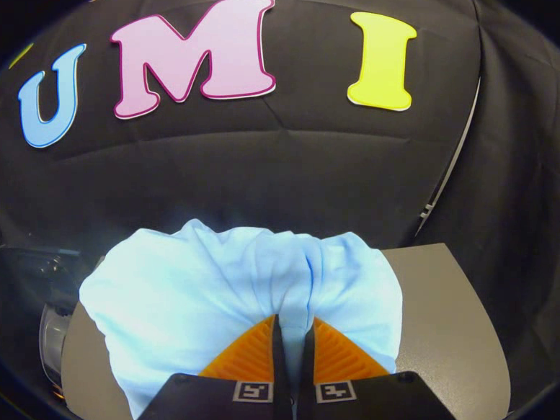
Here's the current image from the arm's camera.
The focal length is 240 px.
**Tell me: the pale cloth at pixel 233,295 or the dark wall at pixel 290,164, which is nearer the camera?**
The pale cloth.

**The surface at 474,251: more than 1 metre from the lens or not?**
No.

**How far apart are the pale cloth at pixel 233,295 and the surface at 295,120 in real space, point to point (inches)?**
Around 16.1 inches.

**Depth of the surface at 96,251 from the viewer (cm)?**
Around 62.6 centimetres.

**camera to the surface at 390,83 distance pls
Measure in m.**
Around 0.392 metres.

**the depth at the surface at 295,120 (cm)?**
Around 44.7 centimetres.

